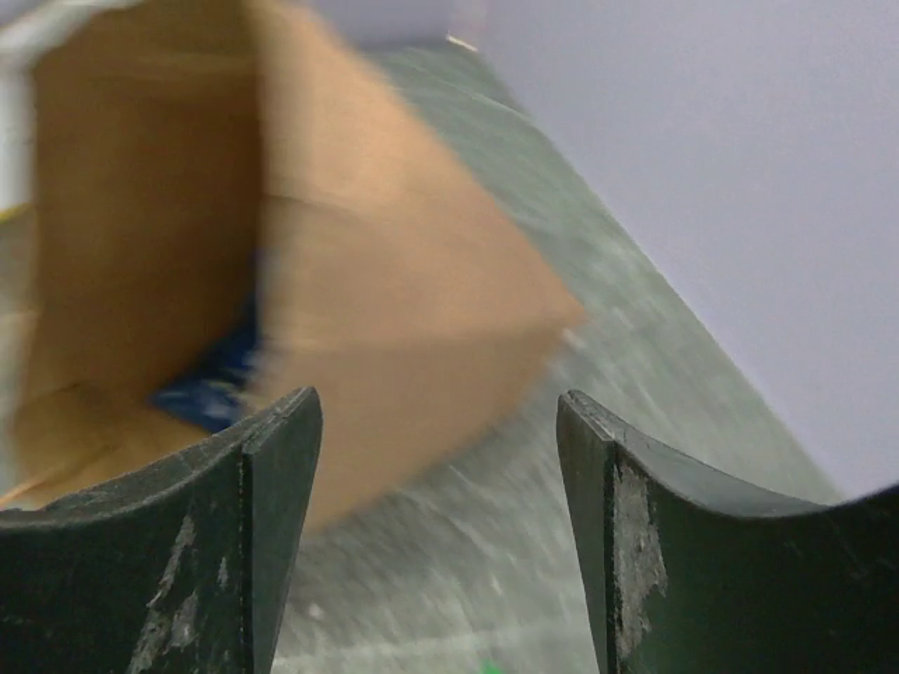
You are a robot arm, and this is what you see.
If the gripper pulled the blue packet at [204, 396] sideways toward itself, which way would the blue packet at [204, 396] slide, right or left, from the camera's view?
right
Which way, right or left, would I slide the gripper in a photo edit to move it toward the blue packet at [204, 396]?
left
